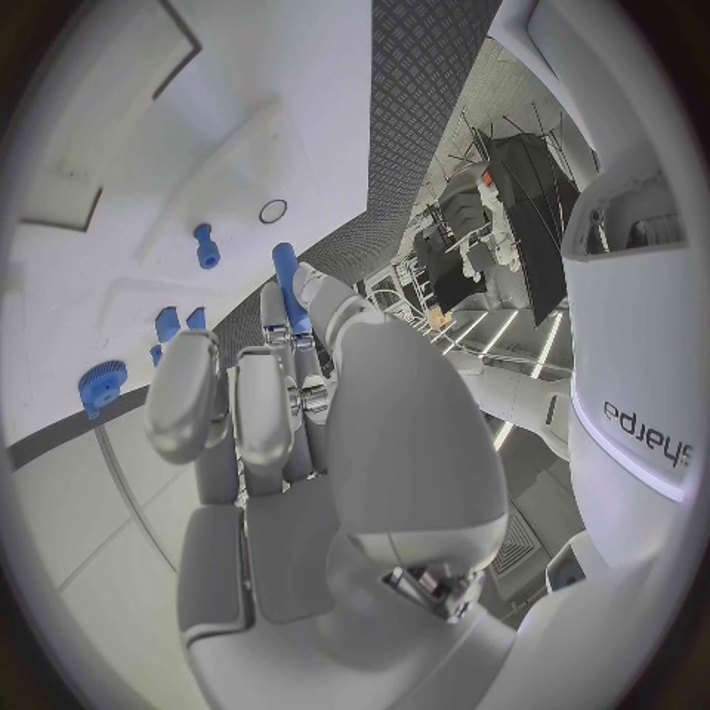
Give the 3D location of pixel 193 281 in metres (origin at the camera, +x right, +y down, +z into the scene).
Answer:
(-0.125, -0.047, 0.127)

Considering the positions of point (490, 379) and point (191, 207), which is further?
point (490, 379)

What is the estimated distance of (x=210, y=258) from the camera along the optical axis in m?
0.09

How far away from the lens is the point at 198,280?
0.430ft

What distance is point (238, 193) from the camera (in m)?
0.09

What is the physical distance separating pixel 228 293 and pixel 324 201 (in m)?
0.12

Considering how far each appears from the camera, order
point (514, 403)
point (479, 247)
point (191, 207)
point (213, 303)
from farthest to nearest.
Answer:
point (479, 247), point (514, 403), point (213, 303), point (191, 207)

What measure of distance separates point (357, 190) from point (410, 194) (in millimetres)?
113

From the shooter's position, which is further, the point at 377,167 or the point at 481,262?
the point at 481,262

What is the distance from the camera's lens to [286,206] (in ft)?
0.41

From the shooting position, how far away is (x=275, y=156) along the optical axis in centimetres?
8.3

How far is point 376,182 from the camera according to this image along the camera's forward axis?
0.17 meters

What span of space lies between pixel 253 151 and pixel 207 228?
0.157ft

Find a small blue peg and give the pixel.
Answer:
(287, 286)

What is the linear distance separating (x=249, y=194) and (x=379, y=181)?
130 millimetres

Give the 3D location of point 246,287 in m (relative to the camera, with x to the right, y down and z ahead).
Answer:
(-0.114, -0.059, 0.200)

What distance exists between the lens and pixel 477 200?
120.6 centimetres

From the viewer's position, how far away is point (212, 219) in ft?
0.30
